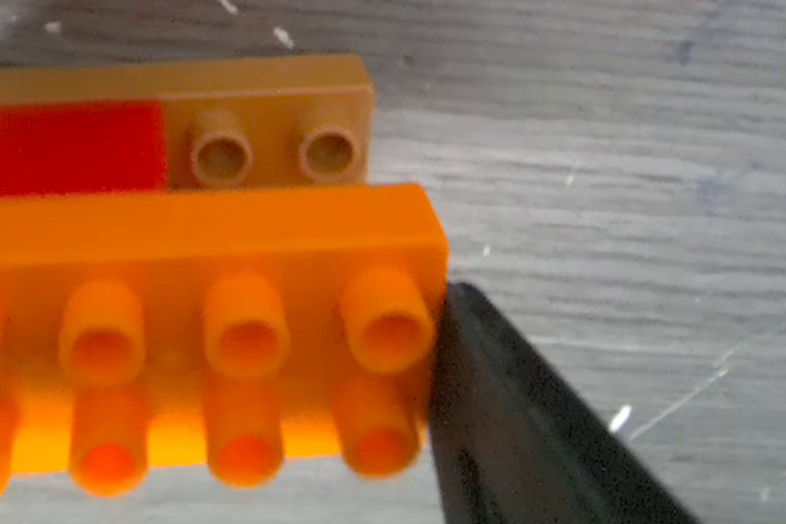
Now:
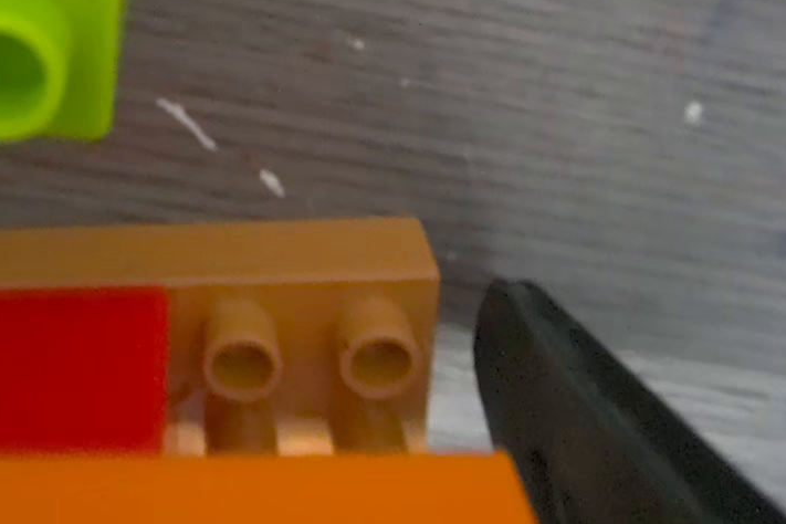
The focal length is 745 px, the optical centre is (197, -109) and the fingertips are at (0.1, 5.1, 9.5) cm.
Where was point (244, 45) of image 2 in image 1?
out of view
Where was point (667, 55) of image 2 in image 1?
out of view
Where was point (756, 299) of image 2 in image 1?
[666, 99]
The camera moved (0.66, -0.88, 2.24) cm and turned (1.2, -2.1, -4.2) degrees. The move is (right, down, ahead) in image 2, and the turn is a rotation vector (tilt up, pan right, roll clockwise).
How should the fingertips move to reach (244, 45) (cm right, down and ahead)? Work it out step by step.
Match in image 1: out of view, so can't triangulate
Estimated depth ≈ 8.5 cm
Right of the camera ≈ 0.5 cm
Down from the camera ≈ 1.6 cm
From the fingertips = (right, down, depth) − fingertips = (0.5, 1.6, 8.5) − (0.1, 5.1, 9.5) = (0.4, -3.5, -1.0) cm
If I closed now, would that point be between the fingertips? no
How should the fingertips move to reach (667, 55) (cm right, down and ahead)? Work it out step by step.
Match in image 1: out of view, so can't triangulate
Estimated depth ≈ 8.4 cm
Right of the camera = (x − centre x) × depth / focal length = (667 − 197) × 8.4 / 745 = 5.3 cm
Down from the camera = (y − centre y) × depth / focal length = (55 − (-109)) × 8.4 / 745 = 1.8 cm
From the fingertips = (right, down, depth) − fingertips = (5.3, 1.8, 8.4) − (0.1, 5.1, 9.5) = (5.2, -3.3, -1.1) cm
If I closed now, would that point be between the fingertips? no
